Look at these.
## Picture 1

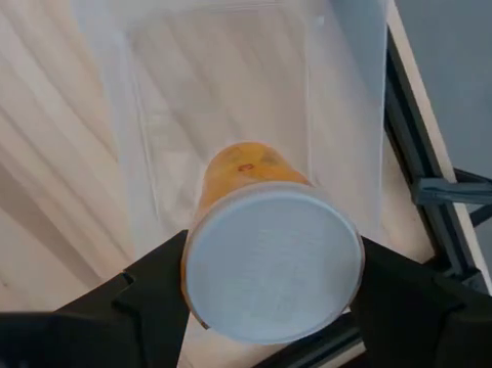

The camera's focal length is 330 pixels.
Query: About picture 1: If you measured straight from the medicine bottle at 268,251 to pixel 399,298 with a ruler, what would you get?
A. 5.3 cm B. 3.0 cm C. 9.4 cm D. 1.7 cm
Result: B.
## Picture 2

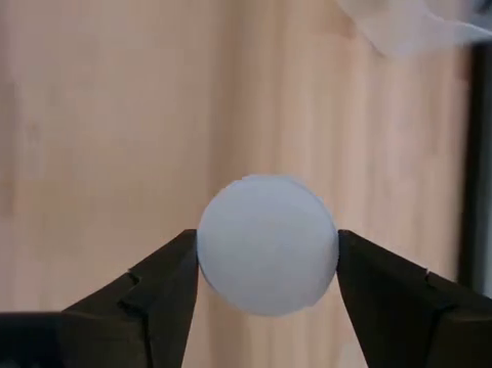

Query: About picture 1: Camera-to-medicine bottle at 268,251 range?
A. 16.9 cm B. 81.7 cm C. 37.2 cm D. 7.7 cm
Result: D.
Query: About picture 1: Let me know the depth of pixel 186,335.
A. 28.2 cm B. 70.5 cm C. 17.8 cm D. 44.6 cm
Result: A.
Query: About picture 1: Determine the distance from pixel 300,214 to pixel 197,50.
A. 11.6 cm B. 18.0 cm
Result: B.
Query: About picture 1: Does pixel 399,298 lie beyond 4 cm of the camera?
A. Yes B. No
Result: A.
